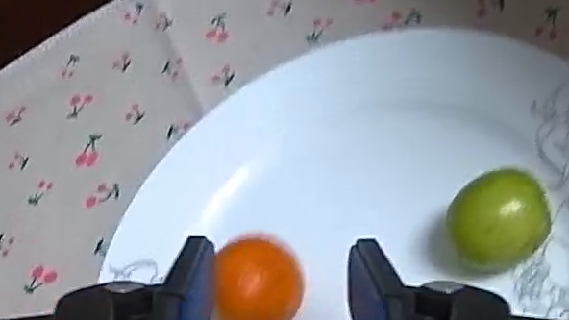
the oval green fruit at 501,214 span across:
1.2 inches
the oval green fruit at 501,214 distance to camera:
7.9 inches
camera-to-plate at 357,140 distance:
10.8 inches
